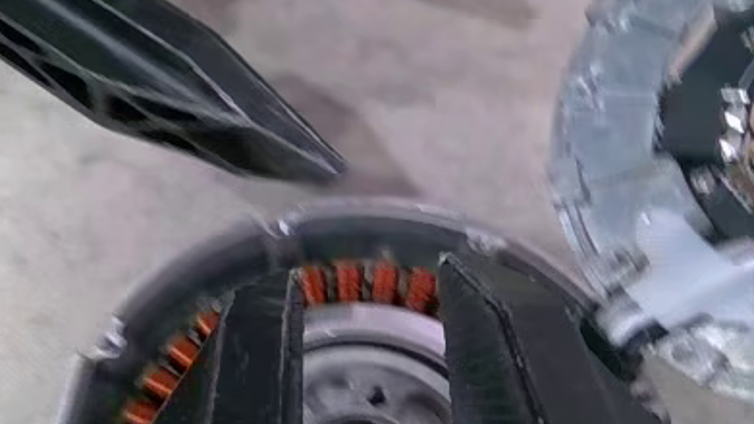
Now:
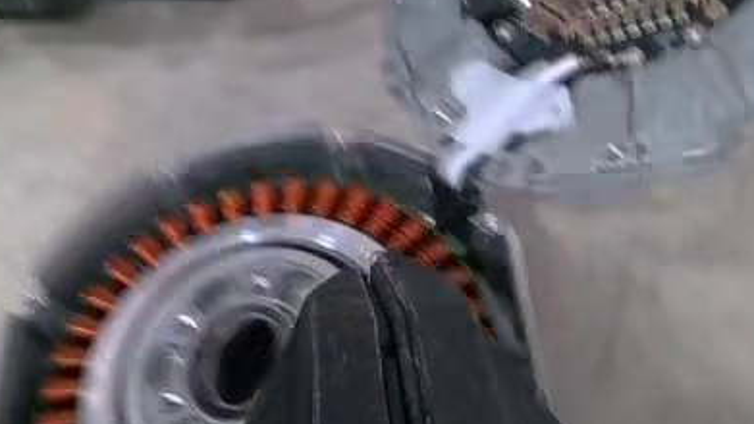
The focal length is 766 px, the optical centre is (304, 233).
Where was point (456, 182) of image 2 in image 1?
[617, 339]
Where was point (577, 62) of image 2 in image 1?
out of view
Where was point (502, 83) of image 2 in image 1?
[699, 253]
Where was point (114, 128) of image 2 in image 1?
hidden
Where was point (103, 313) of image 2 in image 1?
[182, 369]
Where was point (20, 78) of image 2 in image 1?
hidden
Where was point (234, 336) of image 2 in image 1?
out of view
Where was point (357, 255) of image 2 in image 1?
hidden
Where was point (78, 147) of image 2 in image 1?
hidden
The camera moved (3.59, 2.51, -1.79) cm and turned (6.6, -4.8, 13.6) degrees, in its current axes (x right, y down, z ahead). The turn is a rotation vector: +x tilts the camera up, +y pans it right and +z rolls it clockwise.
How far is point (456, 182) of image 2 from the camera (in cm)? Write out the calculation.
In image 1: (617, 339)
Lens distortion: small
Without the rotation = (617, 339) rotated by (-6.6, 4.8, -13.6) degrees = (729, 346)
Disparity in x = 729 − 456 = 273 px
Pixels from centre = 729 − 304 = 425 px
Depth = (focal length × move right − pixels from centre × move ahead) / disparity = (766 × 3.59 − 425 × (-1.79)) / 273 = (2749.94 − (-760.75)) / 273 = 3510.69 / 273 = 12.9 cm
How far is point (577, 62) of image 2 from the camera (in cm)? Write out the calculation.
In image 1: out of view, so can't triangulate
Depth by eye ≈ 12.2 cm
